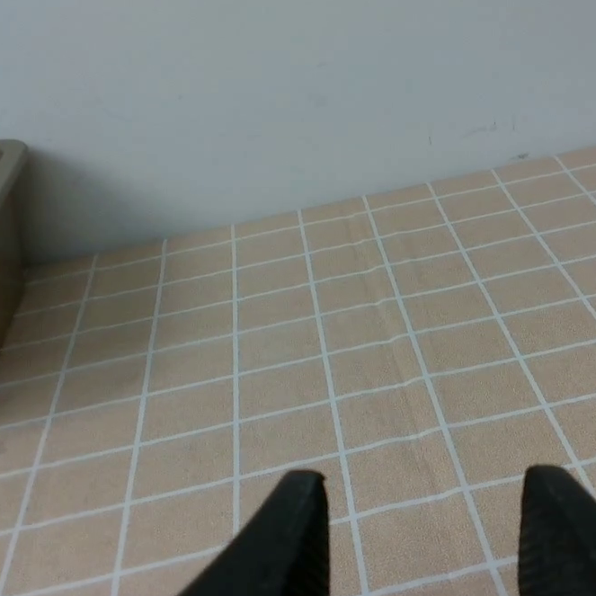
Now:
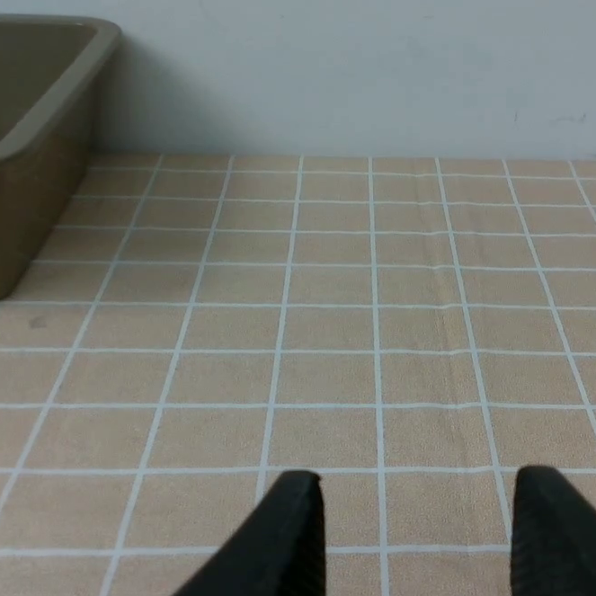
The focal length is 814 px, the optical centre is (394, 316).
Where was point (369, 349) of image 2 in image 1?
[325, 398]
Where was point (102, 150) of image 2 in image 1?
[36, 263]
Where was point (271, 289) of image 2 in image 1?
[220, 361]
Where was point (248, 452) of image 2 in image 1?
[219, 531]
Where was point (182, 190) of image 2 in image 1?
[120, 284]
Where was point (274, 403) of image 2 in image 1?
[239, 474]
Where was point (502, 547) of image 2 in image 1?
[483, 564]
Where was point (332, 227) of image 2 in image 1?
[271, 287]
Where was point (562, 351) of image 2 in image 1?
[512, 356]
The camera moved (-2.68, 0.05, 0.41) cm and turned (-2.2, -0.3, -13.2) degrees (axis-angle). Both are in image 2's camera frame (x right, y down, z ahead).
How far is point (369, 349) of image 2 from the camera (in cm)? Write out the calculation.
Match in image 1: (325, 398)
Lens distortion: small
Corrected for the turn = (325, 398) rotated by (2.2, 0.3, 13.2) degrees = (316, 349)
Disparity in x = 316 - 369 = -53 px
Pixels from centre = 316 - 394 = -78 px
Depth = (focal length · move right - pixels from centre · move ahead) / disparity = (814 · (-2.68) - (-78) · 0.41) / (-53) = (-2181.52 - (-31.98)) / (-53) = -2149.54 / (-53) = 40.6 cm
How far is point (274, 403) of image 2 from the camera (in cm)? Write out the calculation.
Match in image 1: (239, 474)
Lens distortion: small
Corrected for the turn = (239, 474) rotated by (2.2, 0.3, 13.2) degrees = (216, 403)
Disparity in x = 216 - 274 = -58 px
Pixels from centre = 216 - 394 = -178 px
Depth = (focal length · move right - pixels from centre · move ahead) / disparity = (814 · (-2.68) - (-178) · 0.41) / (-58) = (-2181.52 - (-72.98)) / (-58) = -2108.54 / (-58) = 36.4 cm
